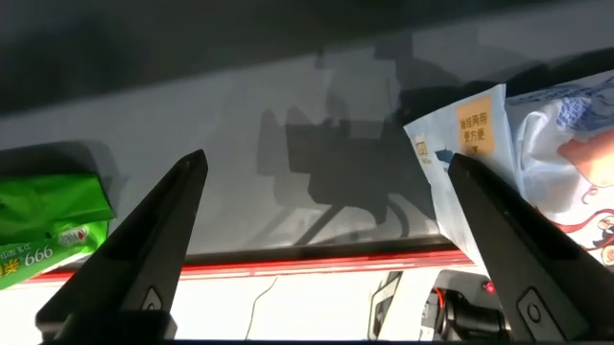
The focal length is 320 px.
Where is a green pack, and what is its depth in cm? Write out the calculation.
Position in the image: (48, 225)
Edges: (54, 174), (56, 266)
Span in the image = sqrt((56 - 54)^2 + (266 - 174)^2) = 92 px
True span ≈ 6.5 cm
Distance from the camera = focal length * true span / span in the image = 320 * 6.5 / 92 = 22.6 cm
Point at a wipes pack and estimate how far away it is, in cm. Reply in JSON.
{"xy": [542, 164], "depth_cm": 9.8}
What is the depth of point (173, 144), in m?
0.242
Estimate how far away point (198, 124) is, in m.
0.237
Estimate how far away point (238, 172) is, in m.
0.229
